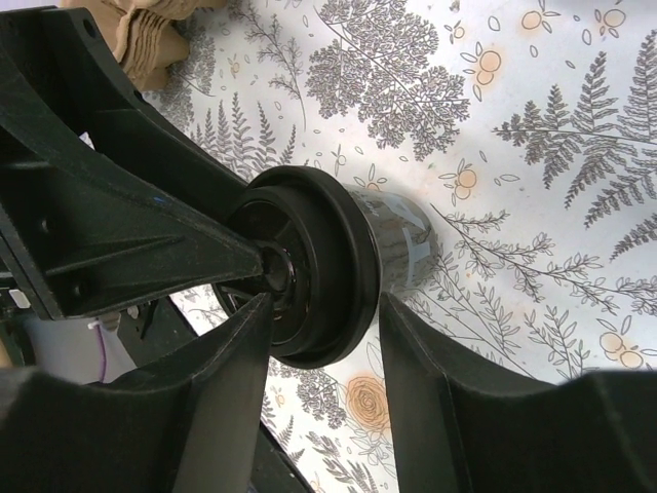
Operator: Is the distance from the camera to the spot at pixel (x=471, y=381) smaller than the distance from the camera to the spot at pixel (x=604, y=26)? Return a boolean.
Robot: true
Operator: Does the camera see the spot at pixel (x=310, y=388) from a shorter distance than the spot at pixel (x=138, y=232)? Return a boolean.
Robot: false
Operator: Estimate the distance from the camera to the spot at pixel (x=499, y=165). Spell it out.
Robot: twenty-one centimetres
Operator: Which of these two is further from the camera: the spot at pixel (x=21, y=79), the spot at pixel (x=22, y=364)?
Robot: the spot at pixel (x=22, y=364)
Operator: Say how far the spot at pixel (x=471, y=381) is from the spot at pixel (x=21, y=79). Spell it out.
Robot: fifteen centimetres
